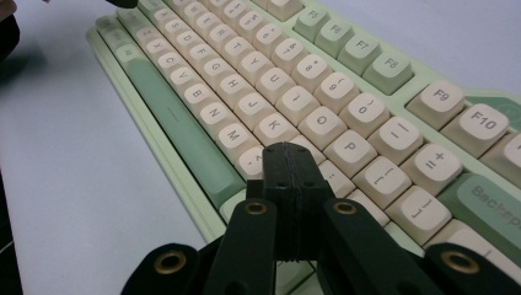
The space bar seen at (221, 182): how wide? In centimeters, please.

Approximately 1.6cm.

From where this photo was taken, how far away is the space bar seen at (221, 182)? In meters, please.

Approximately 0.126m.

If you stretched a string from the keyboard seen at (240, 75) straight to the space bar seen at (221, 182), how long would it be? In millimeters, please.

Approximately 67mm.

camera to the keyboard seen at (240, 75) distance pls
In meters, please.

Approximately 0.158m.

